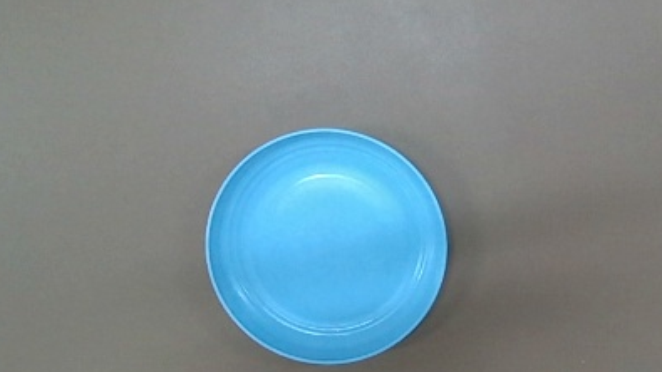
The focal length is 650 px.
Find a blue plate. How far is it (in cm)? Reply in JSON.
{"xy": [327, 238], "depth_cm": 54.9}
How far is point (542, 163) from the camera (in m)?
0.553
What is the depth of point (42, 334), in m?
0.562
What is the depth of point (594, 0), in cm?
53.8
